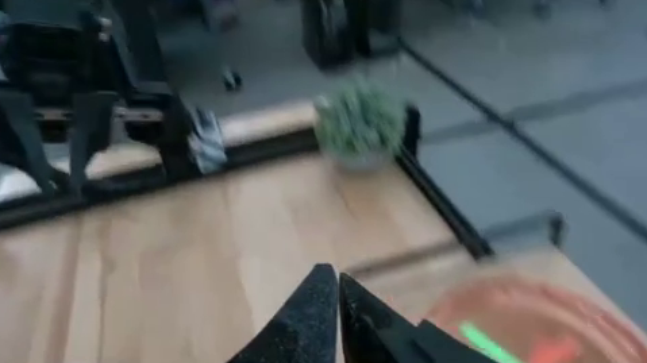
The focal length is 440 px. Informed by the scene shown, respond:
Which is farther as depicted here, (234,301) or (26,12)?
(234,301)

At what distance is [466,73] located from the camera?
2.667 metres

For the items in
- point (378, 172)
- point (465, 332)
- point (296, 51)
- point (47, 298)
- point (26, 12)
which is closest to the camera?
point (26, 12)

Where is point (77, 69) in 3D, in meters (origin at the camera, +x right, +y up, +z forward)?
(-0.186, 0.085, 0.321)

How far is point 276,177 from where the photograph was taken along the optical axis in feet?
2.448

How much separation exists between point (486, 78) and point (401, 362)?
2.750 meters

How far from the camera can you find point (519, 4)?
11.174 ft

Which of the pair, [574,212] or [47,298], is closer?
[47,298]

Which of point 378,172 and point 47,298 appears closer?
point 47,298

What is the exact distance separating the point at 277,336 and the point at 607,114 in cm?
256.2

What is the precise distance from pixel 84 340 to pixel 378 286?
0.376 m

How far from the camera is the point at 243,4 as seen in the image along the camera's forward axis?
4062 mm

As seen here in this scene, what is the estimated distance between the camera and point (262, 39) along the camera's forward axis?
11.051 feet

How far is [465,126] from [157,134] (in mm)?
2057

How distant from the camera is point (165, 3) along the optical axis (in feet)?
11.399

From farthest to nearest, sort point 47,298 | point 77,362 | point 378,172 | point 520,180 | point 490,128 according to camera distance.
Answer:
point 490,128 > point 520,180 > point 378,172 > point 47,298 > point 77,362

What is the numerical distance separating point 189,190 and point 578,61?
2.624 meters

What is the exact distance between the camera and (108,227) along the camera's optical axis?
67.8 centimetres

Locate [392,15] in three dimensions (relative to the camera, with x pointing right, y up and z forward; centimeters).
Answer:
(43.8, 107.3, 294.3)

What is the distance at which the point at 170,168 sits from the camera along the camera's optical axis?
73.6 cm

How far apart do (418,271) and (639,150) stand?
6.165ft

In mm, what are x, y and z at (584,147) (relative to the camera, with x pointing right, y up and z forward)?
(1142, 145, 2029)

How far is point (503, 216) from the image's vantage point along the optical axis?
1726 mm
